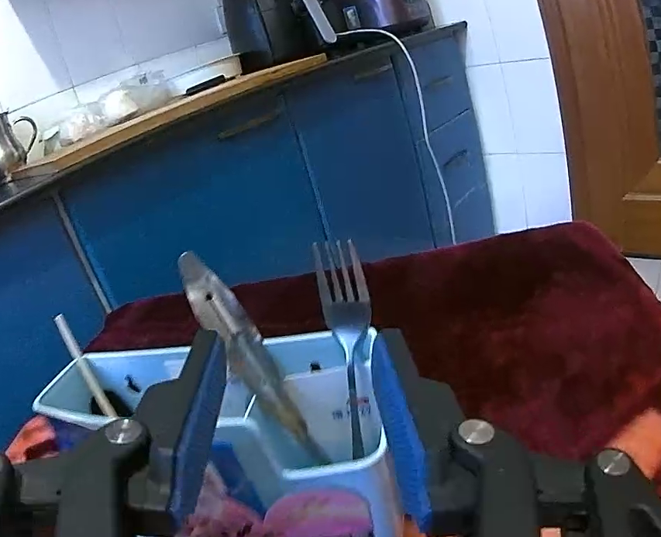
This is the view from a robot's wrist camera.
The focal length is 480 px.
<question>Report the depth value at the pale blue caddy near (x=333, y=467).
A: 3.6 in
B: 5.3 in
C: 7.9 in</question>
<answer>C</answer>
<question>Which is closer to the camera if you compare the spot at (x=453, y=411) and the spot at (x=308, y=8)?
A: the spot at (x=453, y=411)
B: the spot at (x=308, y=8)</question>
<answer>A</answer>
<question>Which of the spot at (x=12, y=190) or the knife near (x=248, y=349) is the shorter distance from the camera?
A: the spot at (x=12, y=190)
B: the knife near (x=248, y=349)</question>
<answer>B</answer>
